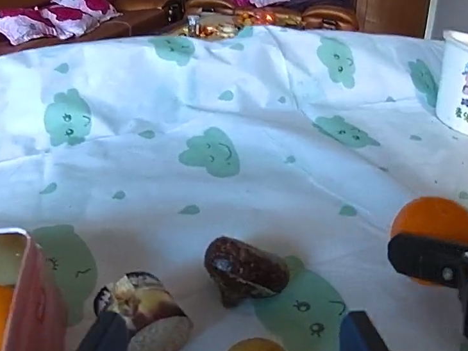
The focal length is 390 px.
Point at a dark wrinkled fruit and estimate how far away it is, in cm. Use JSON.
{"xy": [242, 269], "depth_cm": 16.7}
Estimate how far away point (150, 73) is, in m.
0.343
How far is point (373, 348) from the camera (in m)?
0.089
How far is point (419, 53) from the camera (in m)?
0.430
